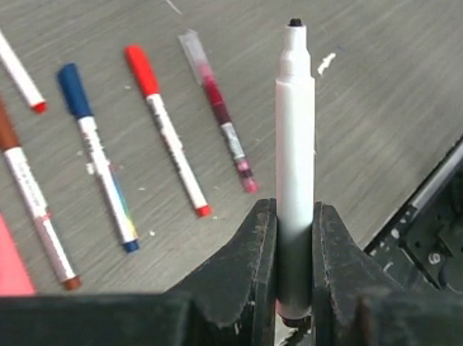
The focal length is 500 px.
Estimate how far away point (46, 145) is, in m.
0.34
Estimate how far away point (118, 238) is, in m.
0.35
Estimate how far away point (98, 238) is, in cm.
34.0
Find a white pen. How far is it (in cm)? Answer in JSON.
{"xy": [294, 81], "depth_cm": 11.0}
